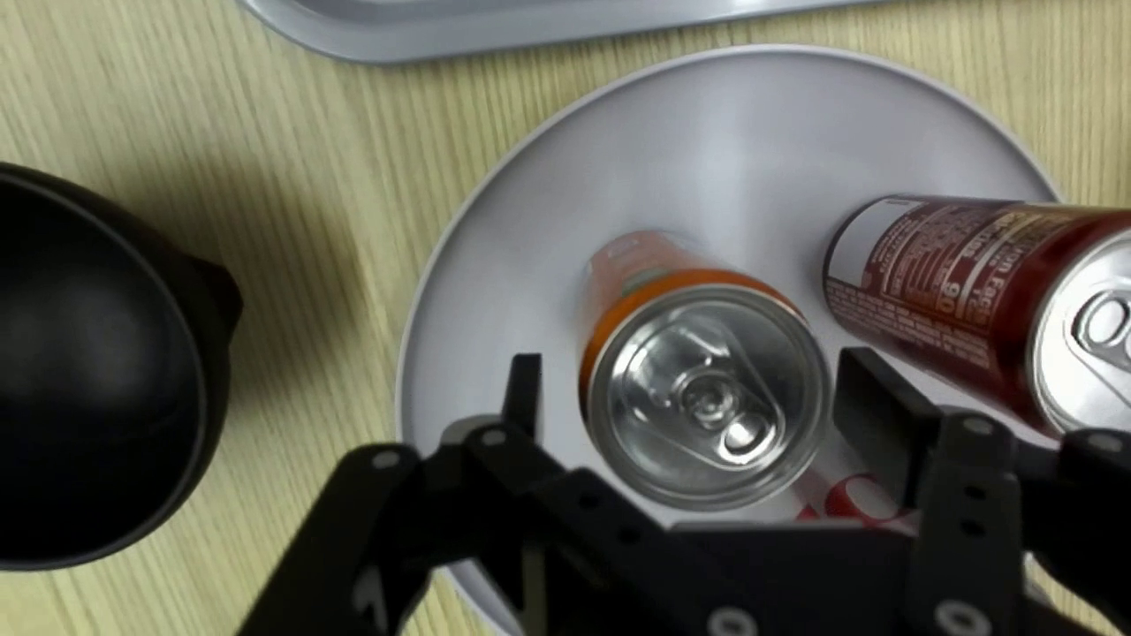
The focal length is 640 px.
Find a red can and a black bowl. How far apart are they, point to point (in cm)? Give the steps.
Red can: at (954, 274), depth ≈ 16.7 cm
Black bowl: at (96, 370), depth ≈ 23.0 cm
Gap across the image ≈ 27.0 cm
Depth gap = 23.0 - 16.7 = 6.3 cm
Distance = √(gap across the image² + depth gap²) = √(27.0² + 6.3²) = 27.7 cm
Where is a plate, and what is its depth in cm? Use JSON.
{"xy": [770, 132], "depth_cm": 22.6}
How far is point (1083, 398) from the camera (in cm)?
14.5
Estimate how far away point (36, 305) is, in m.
0.223
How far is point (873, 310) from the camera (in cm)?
20.4
